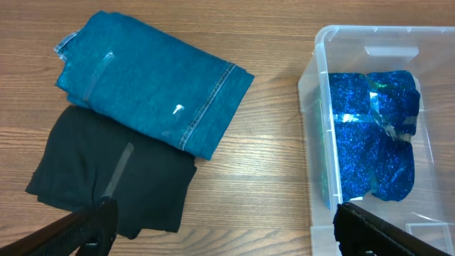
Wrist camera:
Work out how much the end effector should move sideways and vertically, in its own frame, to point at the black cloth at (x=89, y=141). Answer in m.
0.225 left, 0.109 down
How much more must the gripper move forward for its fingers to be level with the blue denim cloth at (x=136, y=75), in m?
0.310
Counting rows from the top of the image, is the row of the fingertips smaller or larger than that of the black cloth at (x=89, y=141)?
larger
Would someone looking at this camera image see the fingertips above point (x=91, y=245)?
yes
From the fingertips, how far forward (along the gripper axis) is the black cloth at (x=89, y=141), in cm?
25.2
